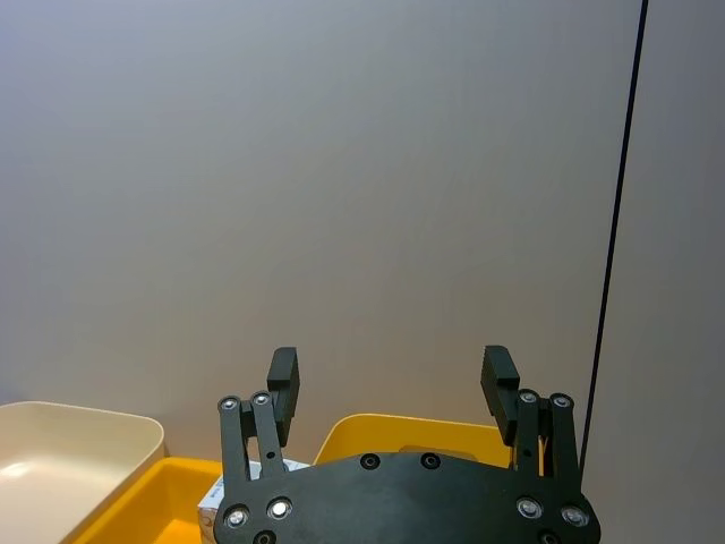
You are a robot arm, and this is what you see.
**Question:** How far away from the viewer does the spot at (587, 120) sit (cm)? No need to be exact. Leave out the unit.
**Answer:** 34

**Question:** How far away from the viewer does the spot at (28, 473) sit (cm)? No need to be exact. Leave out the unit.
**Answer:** 53

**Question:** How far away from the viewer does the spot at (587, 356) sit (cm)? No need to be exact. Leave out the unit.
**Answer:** 39

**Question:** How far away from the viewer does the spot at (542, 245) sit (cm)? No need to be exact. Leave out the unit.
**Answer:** 37

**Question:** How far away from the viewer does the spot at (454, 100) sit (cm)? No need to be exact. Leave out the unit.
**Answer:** 36

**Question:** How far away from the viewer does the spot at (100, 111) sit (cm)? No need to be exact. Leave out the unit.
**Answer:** 43

